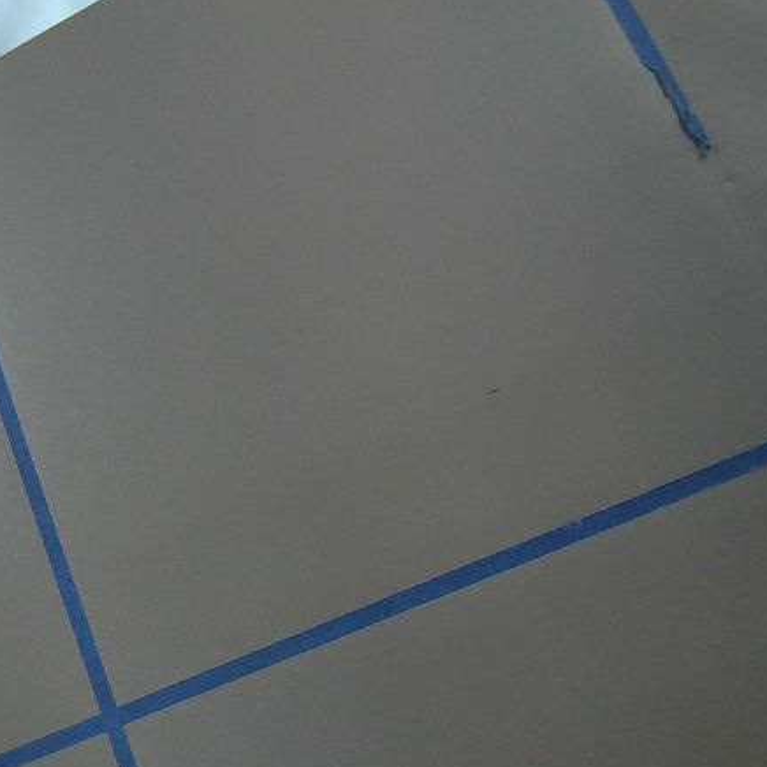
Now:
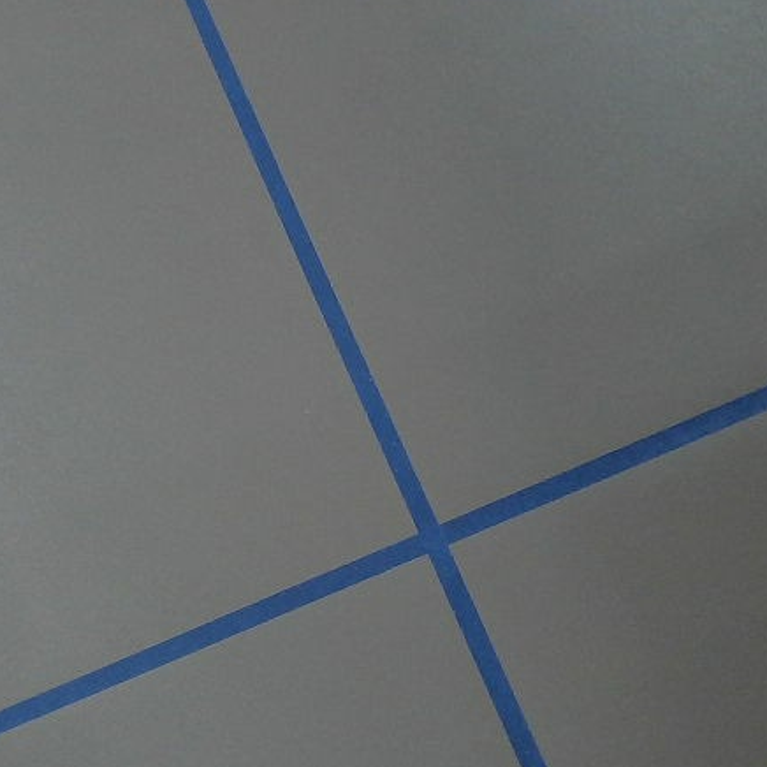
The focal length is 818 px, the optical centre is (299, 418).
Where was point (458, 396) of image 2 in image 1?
[138, 593]
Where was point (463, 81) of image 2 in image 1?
[156, 305]
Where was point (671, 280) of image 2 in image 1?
[315, 497]
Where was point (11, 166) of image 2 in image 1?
out of view
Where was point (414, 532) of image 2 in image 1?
[96, 712]
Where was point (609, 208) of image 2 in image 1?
[268, 428]
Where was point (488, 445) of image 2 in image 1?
[160, 639]
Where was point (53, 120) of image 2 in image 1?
out of view
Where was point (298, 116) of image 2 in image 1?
[22, 332]
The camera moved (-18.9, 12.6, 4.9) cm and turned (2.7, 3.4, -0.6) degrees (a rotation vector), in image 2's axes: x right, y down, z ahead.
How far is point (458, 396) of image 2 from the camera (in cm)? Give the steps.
Match in image 1: (138, 593)
Lens distortion: small
Without the rotation = (138, 593) rotated by (-2.7, -3.4, 0.6) degrees = (83, 634)
Parallax in x = 83 - 458 = -375 px
Pixels from centre = 83 - 299 = -216 px
Depth = (focal length * move right - pixels from centre * move ahead) / parallax = (818 * (-18.9) - (-216) * 4.9) / (-375) = (-15460.2 - (-1058.4)) / (-375) = -14401.8 / (-375) = 38.4 cm
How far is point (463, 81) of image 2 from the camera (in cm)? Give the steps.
Match in image 1: (156, 305)
Lens distortion: small
Without the rotation = (156, 305) rotated by (-2.7, -3.4, 0.6) degrees = (107, 341)
Parallax in x = 107 - 463 = -356 px
Pixels from centre = 107 - 299 = -192 px
Depth = (focal length * move right - pixels from centre * move ahead) / parallax = (818 * (-18.9) - (-192) * 4.9) / (-356) = (-15460.2 - (-940.8)) / (-356) = -14519.4 / (-356) = 40.8 cm
